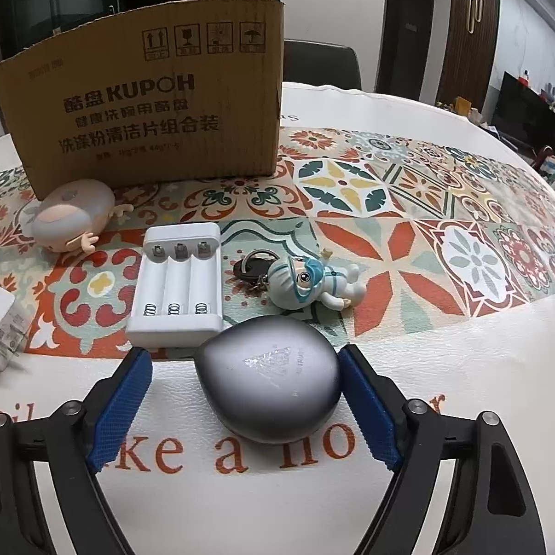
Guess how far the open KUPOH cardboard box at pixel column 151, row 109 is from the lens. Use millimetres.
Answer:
174 millimetres.
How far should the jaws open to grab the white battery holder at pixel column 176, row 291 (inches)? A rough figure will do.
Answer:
2 inches.
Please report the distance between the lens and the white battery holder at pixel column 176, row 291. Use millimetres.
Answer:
147 millimetres.
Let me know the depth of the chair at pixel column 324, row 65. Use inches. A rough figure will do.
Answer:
24 inches.
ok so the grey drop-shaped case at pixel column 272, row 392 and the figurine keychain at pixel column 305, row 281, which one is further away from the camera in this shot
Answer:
The figurine keychain.
